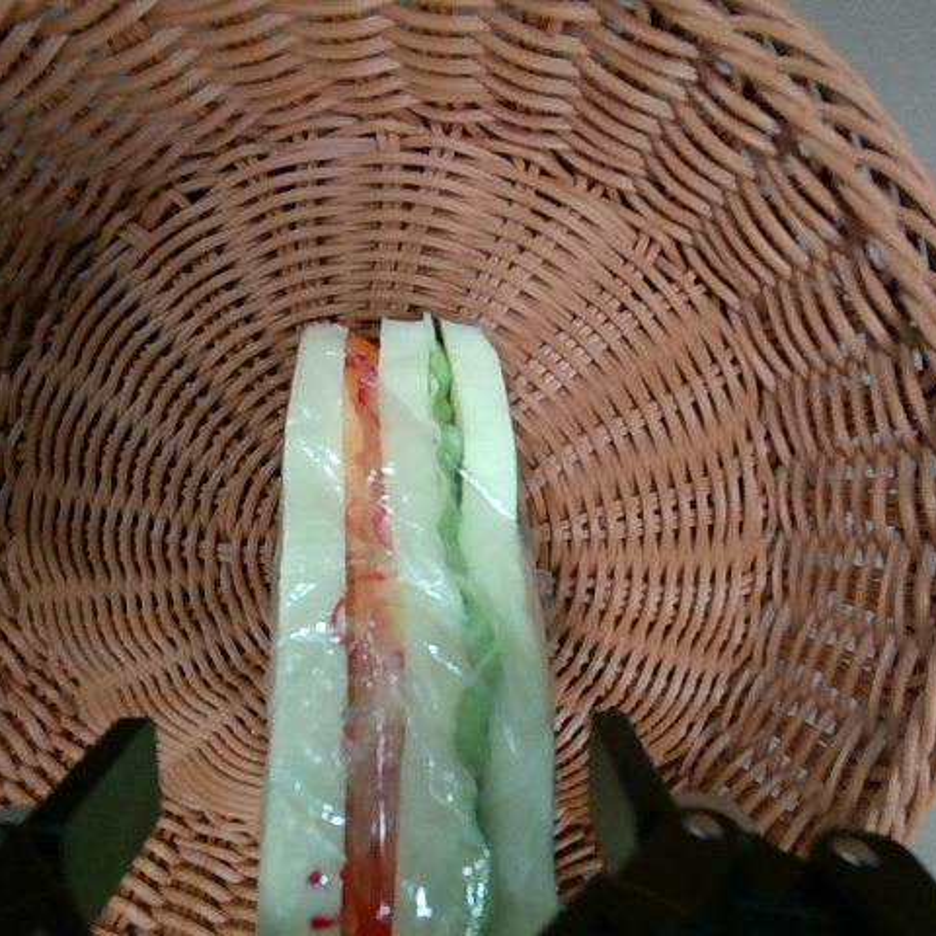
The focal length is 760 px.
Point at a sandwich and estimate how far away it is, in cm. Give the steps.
Pixel: (394, 646)
Opposite edges: (273, 627), (541, 627)
Span in the image = 541 - 273 = 268 px
Real span ≈ 4.9 cm
Depth = focal length · real span / span in the image = 760 · 4.9 / 268 = 13.9 cm
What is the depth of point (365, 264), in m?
0.20
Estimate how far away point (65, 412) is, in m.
0.21
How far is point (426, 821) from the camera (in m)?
0.12
